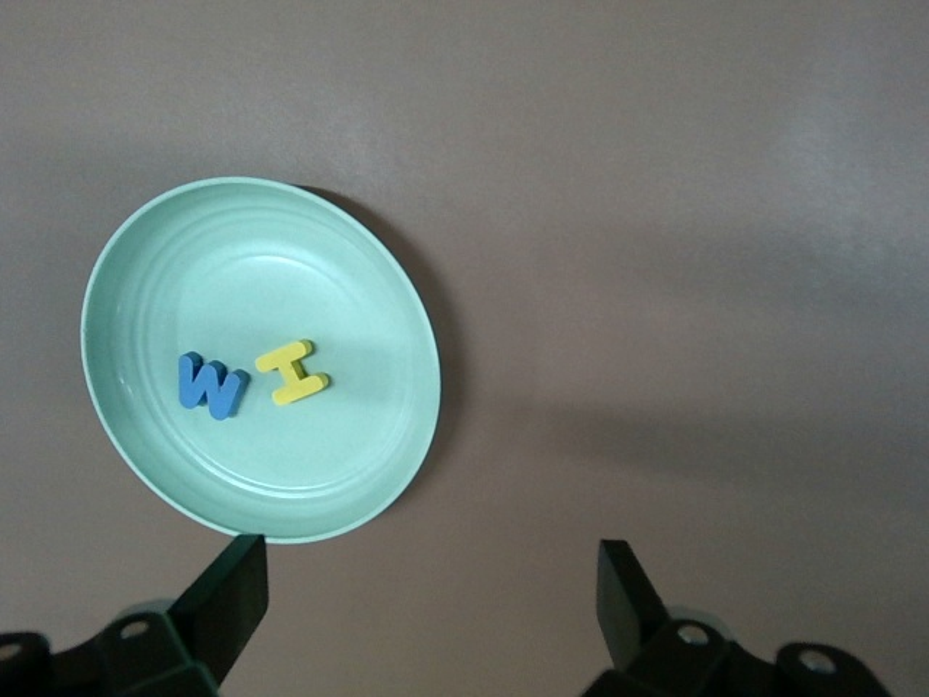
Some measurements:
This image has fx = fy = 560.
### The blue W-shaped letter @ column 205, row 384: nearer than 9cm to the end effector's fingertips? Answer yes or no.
No

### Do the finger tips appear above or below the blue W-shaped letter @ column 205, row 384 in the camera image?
Below

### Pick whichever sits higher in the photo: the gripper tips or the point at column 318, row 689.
The gripper tips

